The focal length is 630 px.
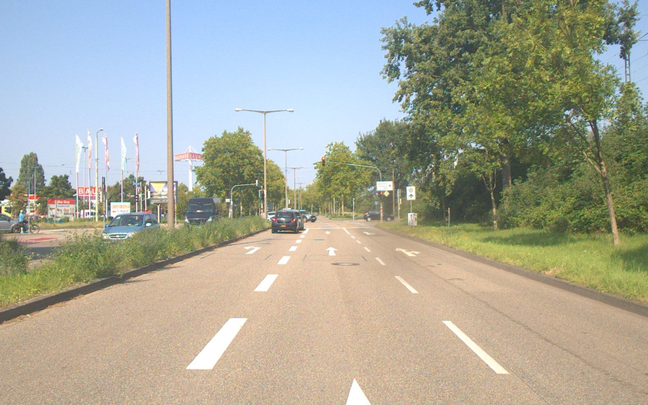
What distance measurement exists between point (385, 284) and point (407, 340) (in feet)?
18.7

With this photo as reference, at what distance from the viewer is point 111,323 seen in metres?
8.29

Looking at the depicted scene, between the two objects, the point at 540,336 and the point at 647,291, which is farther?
the point at 647,291

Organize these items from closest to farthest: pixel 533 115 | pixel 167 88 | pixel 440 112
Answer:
1. pixel 533 115
2. pixel 167 88
3. pixel 440 112

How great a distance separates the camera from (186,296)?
10.9 m

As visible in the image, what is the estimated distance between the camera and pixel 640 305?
31.9 ft

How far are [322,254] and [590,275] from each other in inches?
425

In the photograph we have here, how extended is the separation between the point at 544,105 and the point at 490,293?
26.8 ft

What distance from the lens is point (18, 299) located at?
893 centimetres

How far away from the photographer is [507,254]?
58.7ft

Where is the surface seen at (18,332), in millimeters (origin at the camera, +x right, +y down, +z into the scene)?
(-3679, 1501, 7544)

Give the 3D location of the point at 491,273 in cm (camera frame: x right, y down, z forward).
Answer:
(413, 167, 1545)

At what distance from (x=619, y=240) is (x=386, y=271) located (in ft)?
28.4

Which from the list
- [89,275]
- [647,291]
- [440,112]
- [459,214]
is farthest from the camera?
[459,214]

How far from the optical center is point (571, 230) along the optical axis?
28.0 m

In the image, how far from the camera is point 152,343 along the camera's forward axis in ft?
23.2

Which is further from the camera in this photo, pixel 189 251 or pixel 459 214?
pixel 459 214

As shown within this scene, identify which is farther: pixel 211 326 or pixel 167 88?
pixel 167 88

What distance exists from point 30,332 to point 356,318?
4.25 metres

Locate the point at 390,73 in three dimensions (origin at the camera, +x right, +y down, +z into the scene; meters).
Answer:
(4.51, -8.32, 42.55)

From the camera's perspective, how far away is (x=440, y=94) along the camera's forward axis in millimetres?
39857

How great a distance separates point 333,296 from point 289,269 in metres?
4.90

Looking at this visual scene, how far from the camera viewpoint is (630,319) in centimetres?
903
